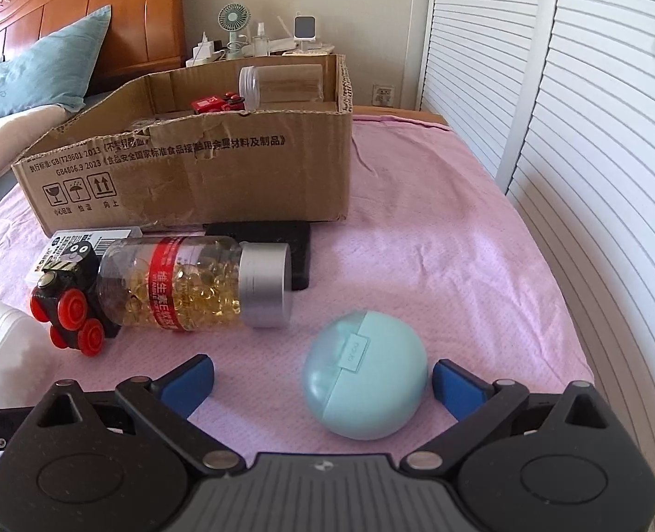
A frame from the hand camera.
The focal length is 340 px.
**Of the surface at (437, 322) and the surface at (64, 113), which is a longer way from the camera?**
surface at (64, 113)

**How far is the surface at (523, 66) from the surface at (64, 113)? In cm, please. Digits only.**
113.0

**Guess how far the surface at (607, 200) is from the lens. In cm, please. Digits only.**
30.9

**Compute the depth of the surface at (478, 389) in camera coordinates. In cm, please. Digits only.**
9.6

